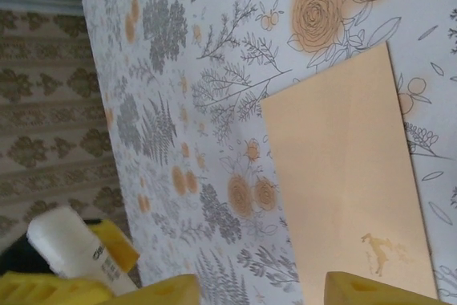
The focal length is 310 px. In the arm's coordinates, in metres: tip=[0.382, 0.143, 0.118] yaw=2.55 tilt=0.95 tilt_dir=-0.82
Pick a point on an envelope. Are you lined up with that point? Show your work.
Envelope: pixel (337, 140)
Spot straight below the gripper: (432, 205)
Gap right in the image ≈ -0.058 m
Gap up in the image ≈ 0.026 m
Image right, in the arm's axes = (cos(yaw), sin(yaw)) = (cos(2.55), sin(2.55)) = (-0.830, 0.558)
Image up, in the arm's axes = (-sin(yaw), cos(yaw)) = (-0.558, -0.830)
Move = gap right × image right + gap up × image up = -0.058 × (-0.830, 0.558) + 0.026 × (-0.558, -0.830) = (0.034, -0.054) m
New position = tip + move = (0.382, 0.143) + (0.034, -0.054) = (0.416, 0.089) m
Length of the move = √(0.034² + (-0.054)²) = 0.064 m
Lined up (within 0.02 m)? 0.064 ≥ 0.02, so no
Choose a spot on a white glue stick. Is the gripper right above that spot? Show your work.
White glue stick: pixel (74, 252)
Spot straight below the gripper: (432, 205)
Gap right in the image ≈ -0.104 m
Gap up in the image ≈ -0.021 m
Image right, in the arm's axes = (cos(yaw), sin(yaw)) = (cos(2.55), sin(2.55)) = (-0.830, 0.558)
Image up, in the arm's axes = (-sin(yaw), cos(yaw)) = (-0.558, -0.830)
Move = gap right × image right + gap up × image up = -0.104 × (-0.830, 0.558) + (-0.021) × (-0.558, -0.830) = (0.098, -0.041) m
New position = tip + move = (0.382, 0.143) + (0.098, -0.041) = (0.480, 0.102) m
Length of the move = √(0.098² + (-0.041)²) = 0.106 m
Lined up (within 0.02 m)? 0.106 ≥ 0.02, so no
